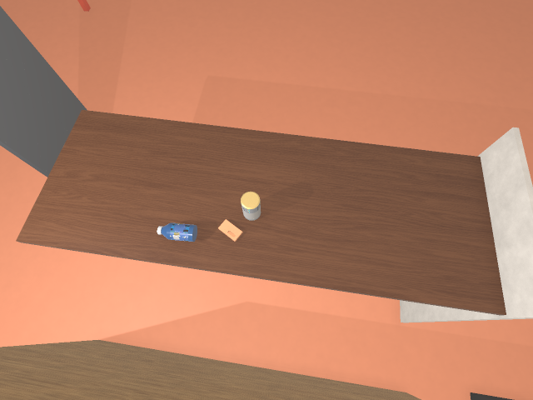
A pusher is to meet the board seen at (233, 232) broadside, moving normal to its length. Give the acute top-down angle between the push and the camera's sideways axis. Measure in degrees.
Approx. 52°

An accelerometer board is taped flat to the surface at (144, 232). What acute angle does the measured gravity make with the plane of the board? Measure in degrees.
Approx. 90°

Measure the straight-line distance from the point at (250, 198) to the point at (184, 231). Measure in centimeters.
Approx. 25.5cm

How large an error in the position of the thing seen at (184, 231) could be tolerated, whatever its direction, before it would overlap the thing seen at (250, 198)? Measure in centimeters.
Approx. 17.3cm

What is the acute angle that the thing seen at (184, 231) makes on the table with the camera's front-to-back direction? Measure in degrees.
Approx. 84°

